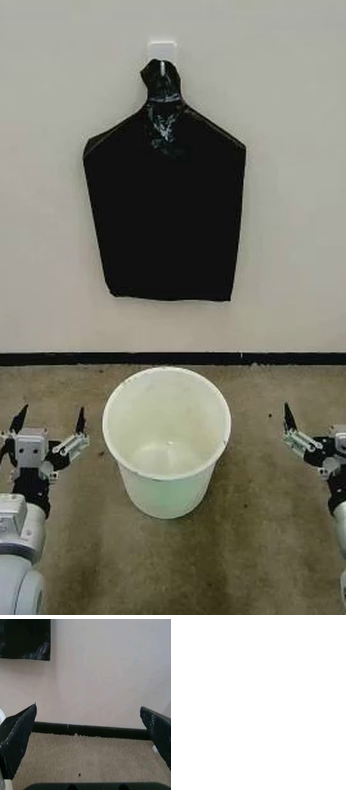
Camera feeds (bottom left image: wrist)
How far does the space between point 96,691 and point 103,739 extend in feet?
0.65

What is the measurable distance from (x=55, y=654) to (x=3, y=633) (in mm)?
191

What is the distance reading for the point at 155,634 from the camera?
1.479 feet

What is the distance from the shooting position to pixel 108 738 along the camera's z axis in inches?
23.65

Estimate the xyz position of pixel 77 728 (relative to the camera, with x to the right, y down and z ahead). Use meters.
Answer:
(-0.043, 0.089, 0.581)

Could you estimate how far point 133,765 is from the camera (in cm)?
53.2

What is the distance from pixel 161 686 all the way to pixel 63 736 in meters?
0.47

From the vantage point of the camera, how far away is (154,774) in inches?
20.49

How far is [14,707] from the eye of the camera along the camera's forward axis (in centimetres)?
54.5

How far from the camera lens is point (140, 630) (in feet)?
1.45

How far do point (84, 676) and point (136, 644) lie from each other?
21.7 cm

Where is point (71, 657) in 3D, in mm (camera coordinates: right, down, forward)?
(-58, -141, 465)

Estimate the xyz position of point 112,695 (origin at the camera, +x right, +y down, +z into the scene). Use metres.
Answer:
(0.118, -0.029, 0.533)

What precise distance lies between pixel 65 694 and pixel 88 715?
136 mm

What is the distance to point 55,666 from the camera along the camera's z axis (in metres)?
0.48

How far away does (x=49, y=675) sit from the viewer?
49.8 cm

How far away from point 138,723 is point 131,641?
0.29 metres

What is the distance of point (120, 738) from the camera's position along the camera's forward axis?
610mm
